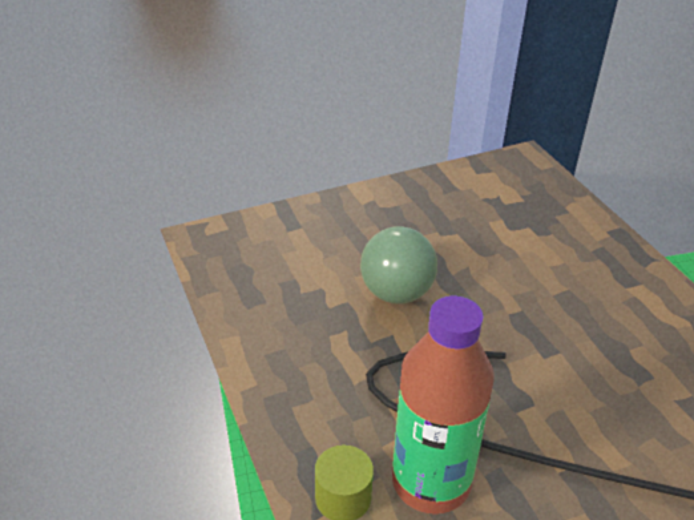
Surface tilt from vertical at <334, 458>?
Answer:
90°
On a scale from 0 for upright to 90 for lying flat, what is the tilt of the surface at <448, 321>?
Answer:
90°
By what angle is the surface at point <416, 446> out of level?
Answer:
90°
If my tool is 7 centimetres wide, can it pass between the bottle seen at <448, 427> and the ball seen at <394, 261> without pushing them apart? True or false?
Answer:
True
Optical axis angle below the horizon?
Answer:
41°
